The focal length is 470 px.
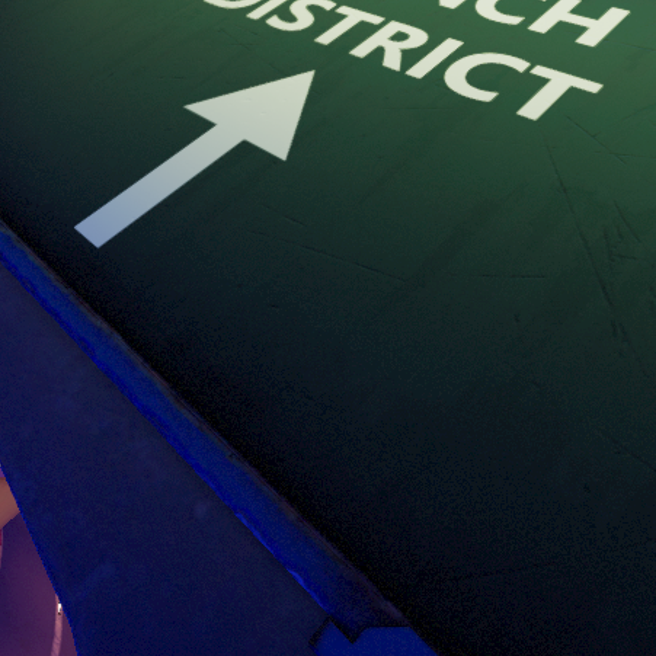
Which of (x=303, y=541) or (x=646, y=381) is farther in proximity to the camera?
(x=646, y=381)

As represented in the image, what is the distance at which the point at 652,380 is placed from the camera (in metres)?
1.70

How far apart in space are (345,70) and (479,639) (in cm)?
299

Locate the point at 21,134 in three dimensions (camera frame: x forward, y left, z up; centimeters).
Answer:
(295, 197, 124)

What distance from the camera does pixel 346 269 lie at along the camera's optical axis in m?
2.10

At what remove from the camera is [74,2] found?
393 centimetres

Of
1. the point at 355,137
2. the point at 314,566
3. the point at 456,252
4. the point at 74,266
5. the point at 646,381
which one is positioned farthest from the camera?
the point at 355,137

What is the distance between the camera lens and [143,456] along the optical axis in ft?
7.86

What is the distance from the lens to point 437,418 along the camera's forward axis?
1.69 metres

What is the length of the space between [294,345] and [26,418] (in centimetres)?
178

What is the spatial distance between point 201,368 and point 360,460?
747 millimetres

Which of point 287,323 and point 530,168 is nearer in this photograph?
point 287,323

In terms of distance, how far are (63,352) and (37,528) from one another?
3.41 feet

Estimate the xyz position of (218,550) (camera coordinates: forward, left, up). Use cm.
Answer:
(211, 51, -104)

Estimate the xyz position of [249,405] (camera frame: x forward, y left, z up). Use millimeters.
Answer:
(1782, 308, -302)

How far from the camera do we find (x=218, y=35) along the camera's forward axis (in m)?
3.36

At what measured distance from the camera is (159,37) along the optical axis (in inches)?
135

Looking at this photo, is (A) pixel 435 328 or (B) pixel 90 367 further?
(B) pixel 90 367

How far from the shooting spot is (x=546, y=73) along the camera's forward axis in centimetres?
272

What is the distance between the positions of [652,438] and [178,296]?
1911 mm

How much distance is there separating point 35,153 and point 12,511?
68.1ft

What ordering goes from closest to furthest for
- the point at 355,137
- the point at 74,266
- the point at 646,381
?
the point at 646,381, the point at 74,266, the point at 355,137

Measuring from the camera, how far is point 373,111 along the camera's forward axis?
2700 mm
